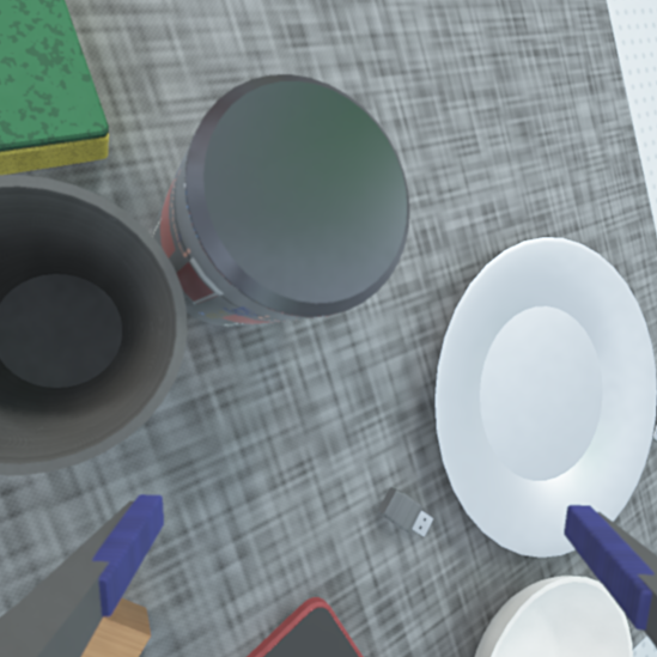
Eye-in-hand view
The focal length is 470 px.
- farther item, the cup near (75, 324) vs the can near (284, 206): The cup
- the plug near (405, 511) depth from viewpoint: 27.4 cm
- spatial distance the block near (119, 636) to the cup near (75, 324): 13.1 cm
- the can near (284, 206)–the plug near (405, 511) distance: 20.5 cm
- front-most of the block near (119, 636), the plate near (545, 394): The block
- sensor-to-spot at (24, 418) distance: 15.7 cm
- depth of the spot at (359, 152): 14.8 cm
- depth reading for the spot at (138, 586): 21.8 cm
